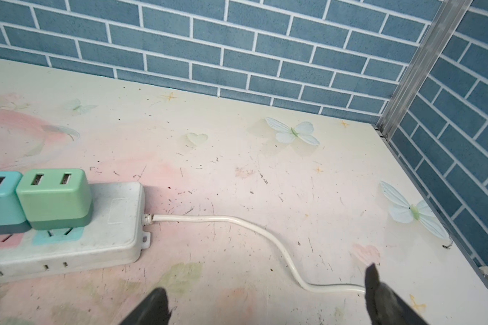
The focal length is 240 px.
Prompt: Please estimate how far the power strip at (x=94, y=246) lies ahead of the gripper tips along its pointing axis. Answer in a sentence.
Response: In the gripper's forward direction, the gap from the tips to the power strip at (x=94, y=246) measures 9.5 centimeters.

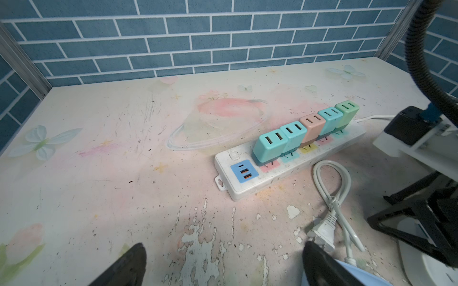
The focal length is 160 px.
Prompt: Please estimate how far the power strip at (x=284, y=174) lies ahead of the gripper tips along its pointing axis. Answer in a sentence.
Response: In the gripper's forward direction, the gap from the tips to the power strip at (x=284, y=174) measures 16.3 centimeters.

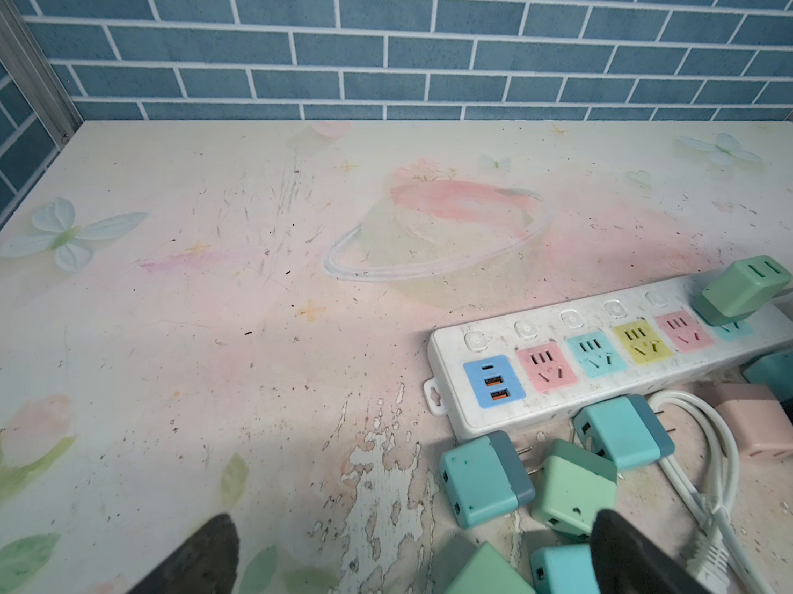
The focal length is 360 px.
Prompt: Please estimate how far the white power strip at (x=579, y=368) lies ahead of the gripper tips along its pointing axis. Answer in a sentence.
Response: In the gripper's forward direction, the gap from the tips to the white power strip at (x=579, y=368) measures 15.8 centimeters.

